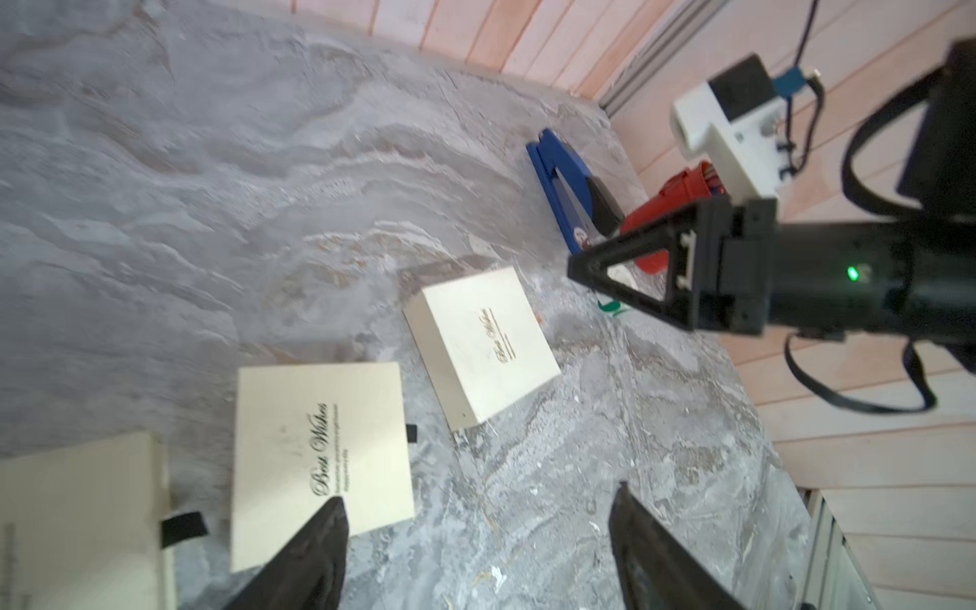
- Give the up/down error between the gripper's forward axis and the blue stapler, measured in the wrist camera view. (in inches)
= up by 0.6
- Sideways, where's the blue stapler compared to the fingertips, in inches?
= right by 4.6
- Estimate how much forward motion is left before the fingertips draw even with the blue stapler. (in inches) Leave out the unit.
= 12.8
